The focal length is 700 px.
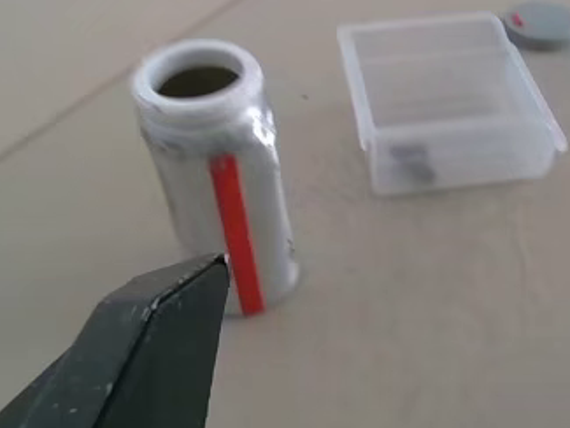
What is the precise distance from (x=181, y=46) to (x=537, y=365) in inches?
7.05

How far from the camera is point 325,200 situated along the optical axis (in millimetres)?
338

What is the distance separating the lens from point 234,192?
25.0 centimetres

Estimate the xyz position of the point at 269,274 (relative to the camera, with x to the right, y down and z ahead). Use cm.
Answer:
(-0.5, 2.5, 28.5)

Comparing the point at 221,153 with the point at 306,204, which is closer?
the point at 221,153

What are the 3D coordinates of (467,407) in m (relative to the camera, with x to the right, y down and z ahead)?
(0.068, 0.073, 0.250)

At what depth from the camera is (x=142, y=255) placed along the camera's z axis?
12.81 inches

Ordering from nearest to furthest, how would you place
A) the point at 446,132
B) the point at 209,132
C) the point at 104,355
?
1. the point at 104,355
2. the point at 209,132
3. the point at 446,132

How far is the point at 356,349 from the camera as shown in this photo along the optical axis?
0.275 meters

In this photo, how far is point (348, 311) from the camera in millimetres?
289

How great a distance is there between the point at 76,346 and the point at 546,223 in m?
0.275

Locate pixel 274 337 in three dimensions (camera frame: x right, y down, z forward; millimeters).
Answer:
(-3, 51, 285)

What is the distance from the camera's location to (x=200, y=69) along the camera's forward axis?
25.2 cm

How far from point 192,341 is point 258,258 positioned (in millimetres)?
188

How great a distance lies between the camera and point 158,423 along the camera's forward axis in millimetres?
77

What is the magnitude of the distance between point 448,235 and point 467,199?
0.027m

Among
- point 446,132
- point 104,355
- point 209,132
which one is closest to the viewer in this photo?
point 104,355

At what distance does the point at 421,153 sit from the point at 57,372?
27.6 cm

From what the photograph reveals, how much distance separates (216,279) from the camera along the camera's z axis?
0.100 meters

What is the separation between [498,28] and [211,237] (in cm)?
22.0

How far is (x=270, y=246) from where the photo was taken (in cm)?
27.5

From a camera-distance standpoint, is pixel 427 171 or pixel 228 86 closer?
pixel 228 86
